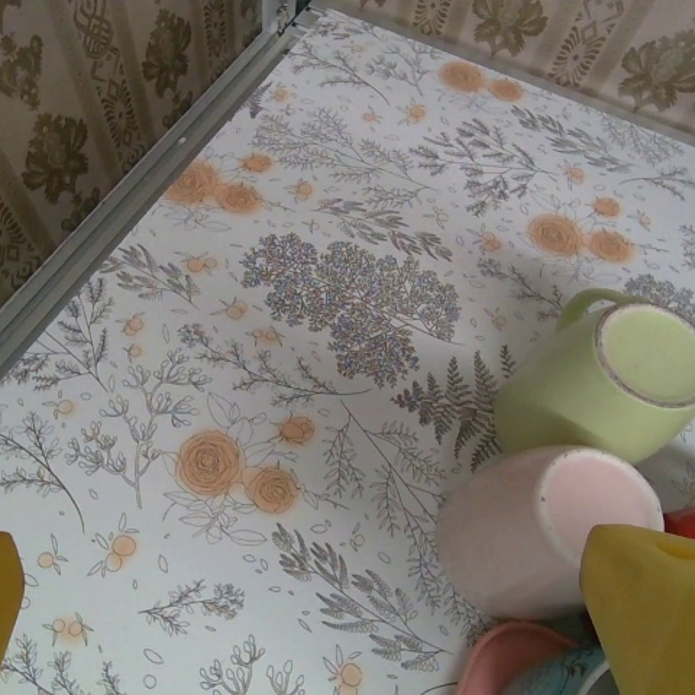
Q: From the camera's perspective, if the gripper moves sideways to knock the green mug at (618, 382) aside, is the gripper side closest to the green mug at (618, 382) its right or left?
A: right
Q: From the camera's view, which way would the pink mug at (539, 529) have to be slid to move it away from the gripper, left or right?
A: right
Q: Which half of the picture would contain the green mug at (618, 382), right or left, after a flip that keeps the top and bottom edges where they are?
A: left
